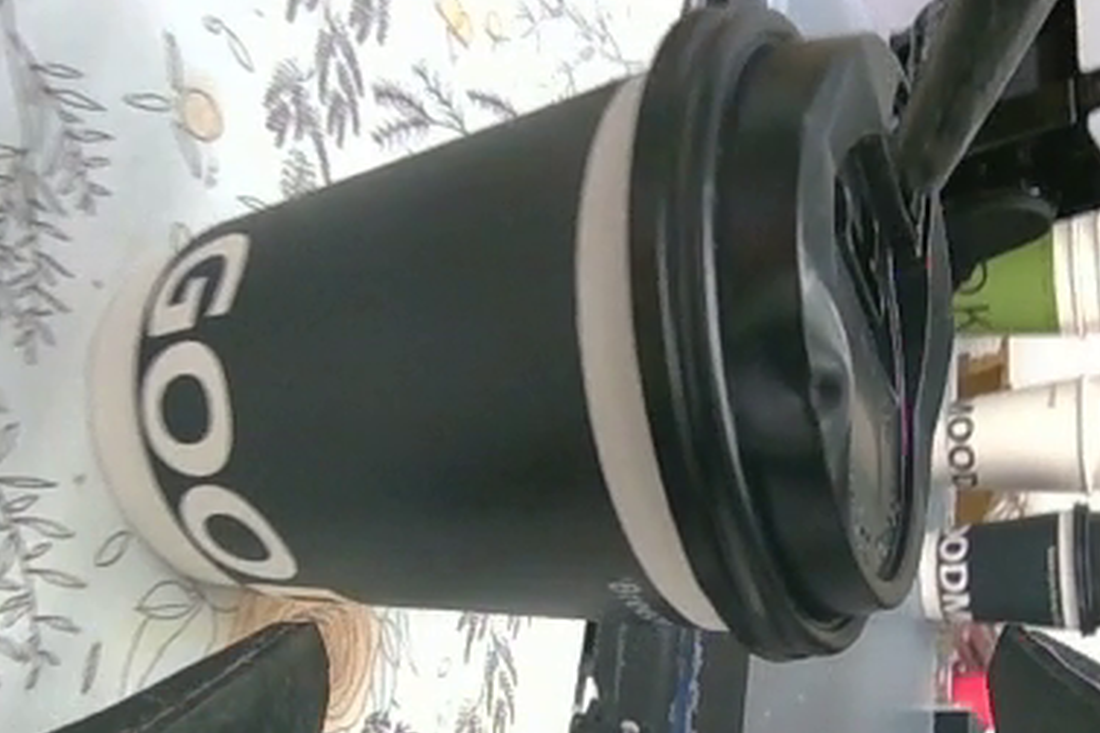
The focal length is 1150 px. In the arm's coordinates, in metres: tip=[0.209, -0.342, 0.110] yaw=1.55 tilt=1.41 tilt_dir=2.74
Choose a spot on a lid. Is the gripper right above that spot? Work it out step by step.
Lid: pixel (792, 299)
Where the gripper would land: (658, 651)
Offset right in the image ≈ -0.029 m, after correcting for the viewing angle (in raw pixels, the point is right of the landing spot)
Offset up in the image ≈ 0.031 m
Image right, in the arm's axes = (cos(yaw), sin(yaw)) = (cos(1.55), sin(1.55)) = (0.021, 1.000)
Image up, in the arm's axes = (-sin(yaw), cos(yaw)) = (-1.000, 0.021)
Move = offset right · image right + offset up · image up = -0.029 · (0.021, 1.000) + 0.031 · (-1.000, 0.021) = (-0.032, -0.028) m
New position = tip + move = (0.209, -0.342) + (-0.032, -0.028) = (0.177, -0.370) m
Distance to move = √((-0.032)² + (-0.028)²) = 0.043 m
Lined up (within 0.02 m)? 0.043 ≥ 0.02, so no
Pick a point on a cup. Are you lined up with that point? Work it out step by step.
Cup: pixel (558, 363)
Where the gripper would land: (658, 651)
Offset right in the image ≈ -0.030 m
Offset up in the image ≈ 0.028 m
Image right, in the arm's axes = (cos(yaw), sin(yaw)) = (cos(1.55), sin(1.55)) = (0.021, 1.000)
Image up, in the arm's axes = (-sin(yaw), cos(yaw)) = (-1.000, 0.021)
Move = offset right · image right + offset up · image up = -0.030 · (0.021, 1.000) + 0.028 · (-1.000, 0.021) = (-0.029, -0.029) m
New position = tip + move = (0.209, -0.342) + (-0.029, -0.029) = (0.180, -0.371) m
Distance to move = √((-0.029)² + (-0.029)²) = 0.041 m
Lined up (within 0.02 m)? 0.041 ≥ 0.02, so no
